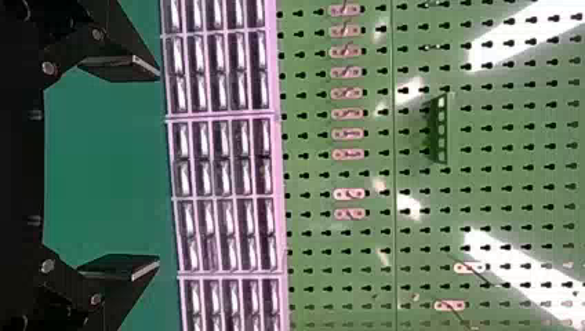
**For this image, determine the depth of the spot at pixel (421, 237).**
Approx. 75 cm.

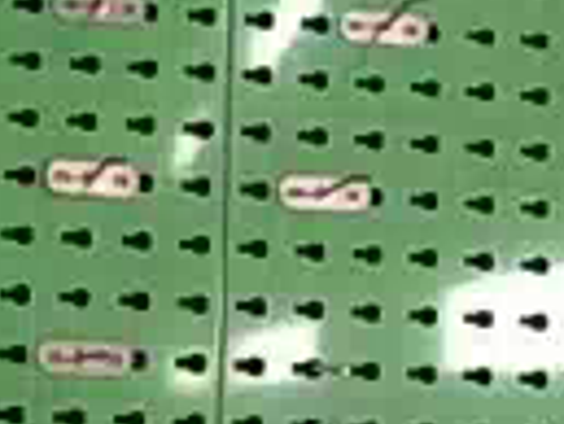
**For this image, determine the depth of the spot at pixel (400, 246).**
Approx. 86 cm.

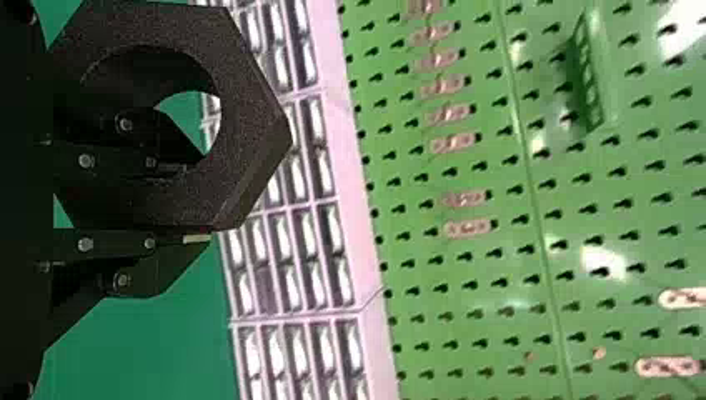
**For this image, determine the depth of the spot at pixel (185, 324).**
Approx. 50 cm.

